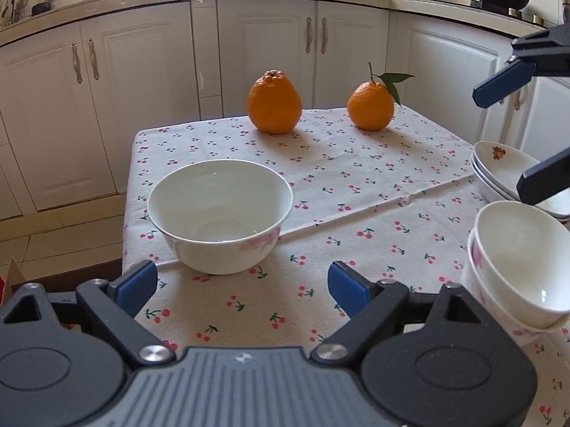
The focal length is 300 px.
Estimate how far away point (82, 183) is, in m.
1.06
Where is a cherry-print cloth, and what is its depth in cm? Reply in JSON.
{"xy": [391, 201], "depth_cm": 29.6}
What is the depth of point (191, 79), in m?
0.99
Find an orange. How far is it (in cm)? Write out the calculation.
Pixel: (274, 107)
Edge pixels: (255, 82), (293, 128)
Apparent size = √((293 - 255)² + (128 - 82)²) = 60 px
Physical size ≈ 8.7 cm
Depth = focal length · physical size / apparent size = 300 · 8.7 / 60 = 43.5 cm
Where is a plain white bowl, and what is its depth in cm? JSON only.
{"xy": [485, 298], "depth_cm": 13.2}
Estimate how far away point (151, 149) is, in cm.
41.2
